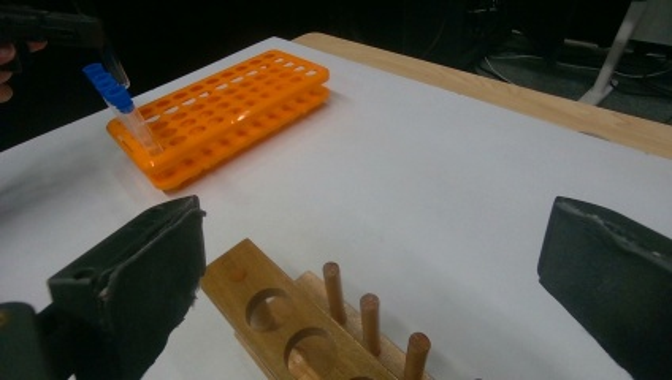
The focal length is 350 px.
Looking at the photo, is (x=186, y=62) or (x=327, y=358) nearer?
(x=327, y=358)

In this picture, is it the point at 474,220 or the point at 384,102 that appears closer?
the point at 474,220

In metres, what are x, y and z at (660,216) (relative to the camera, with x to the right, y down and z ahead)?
(0.262, 0.022, 0.276)

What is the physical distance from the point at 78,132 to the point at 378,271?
46.6 centimetres

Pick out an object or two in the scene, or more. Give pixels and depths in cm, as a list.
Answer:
- wooden peg block [301,325]: 15.3 cm

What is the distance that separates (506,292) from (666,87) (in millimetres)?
1860

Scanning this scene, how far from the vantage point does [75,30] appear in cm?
31.2

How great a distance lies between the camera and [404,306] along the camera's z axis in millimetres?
245

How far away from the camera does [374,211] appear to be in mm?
313

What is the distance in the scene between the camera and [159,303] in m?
0.07

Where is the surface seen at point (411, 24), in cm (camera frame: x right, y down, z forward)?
(33.6, -73.0, 151.6)

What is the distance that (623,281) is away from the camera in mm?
65

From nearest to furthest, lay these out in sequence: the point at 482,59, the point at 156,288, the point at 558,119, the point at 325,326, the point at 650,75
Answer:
the point at 156,288
the point at 325,326
the point at 558,119
the point at 650,75
the point at 482,59

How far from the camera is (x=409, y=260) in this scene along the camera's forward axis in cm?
27.1

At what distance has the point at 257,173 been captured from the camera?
0.37 meters

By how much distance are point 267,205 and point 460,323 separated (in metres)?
0.20

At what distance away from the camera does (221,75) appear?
0.45 metres
